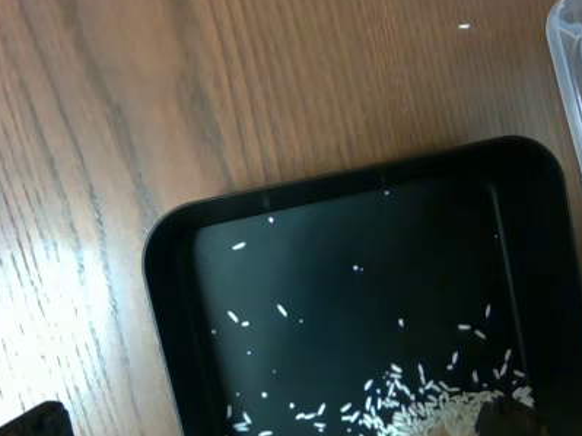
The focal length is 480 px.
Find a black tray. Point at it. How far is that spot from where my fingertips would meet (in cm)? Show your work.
Where the fingertips would meet: at (269, 425), depth ≈ 9.5 cm
Black tray: at (449, 220), depth ≈ 24.5 cm
Ahead = object depth - fingertip depth = 24.5 - 9.5 = 15.0 cm
Right of the fingertips ≈ 9.2 cm
Down from the fingertips ≈ -5.3 cm
Total distance = sqrt(ahead^2 + right^2 + down^2) = sqrt(15.0^2 + 9.2^2 + (-5.3)^2) = 18.4 cm
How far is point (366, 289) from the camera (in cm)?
24.3
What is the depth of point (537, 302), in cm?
23.9
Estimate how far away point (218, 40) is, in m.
0.233
